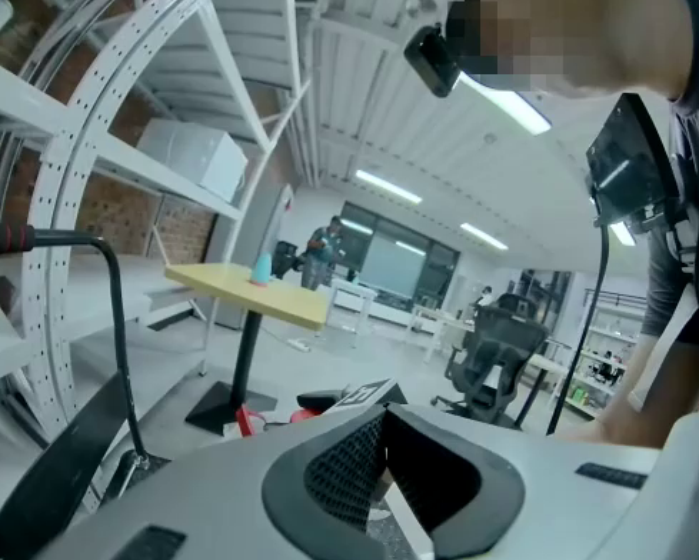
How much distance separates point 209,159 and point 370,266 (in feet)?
14.35

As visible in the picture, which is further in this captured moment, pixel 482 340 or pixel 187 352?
pixel 482 340

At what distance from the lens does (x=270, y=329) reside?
2.46 meters

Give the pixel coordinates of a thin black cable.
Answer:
(589, 316)

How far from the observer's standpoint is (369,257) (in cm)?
498.2

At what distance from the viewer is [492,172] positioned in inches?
98.80

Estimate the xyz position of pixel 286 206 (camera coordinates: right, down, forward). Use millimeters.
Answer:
(-690, -802, 2292)

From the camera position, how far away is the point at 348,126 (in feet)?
9.46

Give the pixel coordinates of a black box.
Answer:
[629,176]

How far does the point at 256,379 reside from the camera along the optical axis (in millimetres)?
1407

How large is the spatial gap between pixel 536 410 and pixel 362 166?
195.87 inches

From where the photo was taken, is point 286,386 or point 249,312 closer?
point 249,312

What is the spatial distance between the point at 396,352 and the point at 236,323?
225.1 centimetres

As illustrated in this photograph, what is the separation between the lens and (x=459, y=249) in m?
4.93

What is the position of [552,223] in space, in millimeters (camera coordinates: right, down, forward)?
(3528, -1089, 2790)

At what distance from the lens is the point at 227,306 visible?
2.05 meters

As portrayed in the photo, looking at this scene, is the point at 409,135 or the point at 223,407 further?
the point at 409,135

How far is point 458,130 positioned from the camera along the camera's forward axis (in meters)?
2.11

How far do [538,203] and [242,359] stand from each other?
4.13 metres
